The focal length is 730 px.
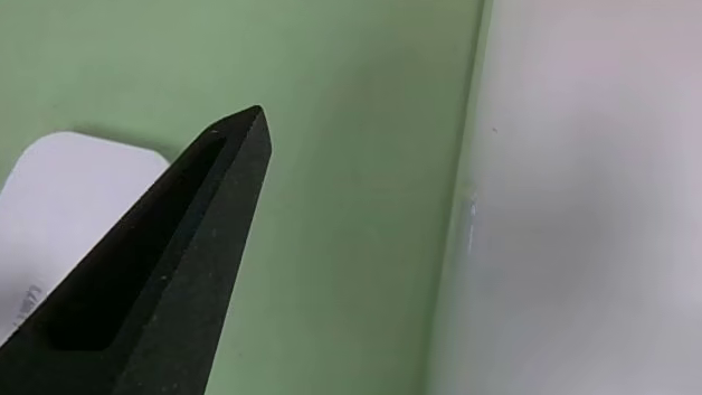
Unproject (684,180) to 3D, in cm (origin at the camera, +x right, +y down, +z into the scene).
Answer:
(11.9, -0.6, 24.5)

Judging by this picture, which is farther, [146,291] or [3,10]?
[3,10]

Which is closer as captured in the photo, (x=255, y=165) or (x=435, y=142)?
(x=255, y=165)

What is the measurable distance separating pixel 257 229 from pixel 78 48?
11.4 centimetres

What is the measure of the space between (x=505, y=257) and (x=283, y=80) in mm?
112

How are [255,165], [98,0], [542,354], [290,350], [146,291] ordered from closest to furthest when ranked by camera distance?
[146,291] < [255,165] < [542,354] < [290,350] < [98,0]

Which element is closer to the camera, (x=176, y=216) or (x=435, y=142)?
(x=176, y=216)

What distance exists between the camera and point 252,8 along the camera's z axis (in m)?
0.305

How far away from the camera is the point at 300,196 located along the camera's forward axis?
278 mm

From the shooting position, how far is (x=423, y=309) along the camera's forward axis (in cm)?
25.6

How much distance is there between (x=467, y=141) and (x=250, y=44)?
0.324 ft

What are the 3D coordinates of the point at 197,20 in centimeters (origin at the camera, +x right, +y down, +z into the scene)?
(-6.1, -7.2, 31.0)

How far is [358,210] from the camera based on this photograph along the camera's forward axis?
10.68 inches

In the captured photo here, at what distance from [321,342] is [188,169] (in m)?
0.161

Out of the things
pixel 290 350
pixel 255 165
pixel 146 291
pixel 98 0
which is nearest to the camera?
pixel 146 291

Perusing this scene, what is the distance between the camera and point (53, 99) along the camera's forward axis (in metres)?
0.316

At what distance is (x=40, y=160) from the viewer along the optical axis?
0.279 meters

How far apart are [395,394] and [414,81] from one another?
11.5 cm

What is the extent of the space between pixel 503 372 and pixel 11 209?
0.178 meters

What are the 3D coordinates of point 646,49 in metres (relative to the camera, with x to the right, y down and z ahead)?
(0.112, -0.056, 0.262)

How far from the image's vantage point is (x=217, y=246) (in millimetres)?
108

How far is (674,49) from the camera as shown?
25.9 centimetres

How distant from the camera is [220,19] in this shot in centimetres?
30.8
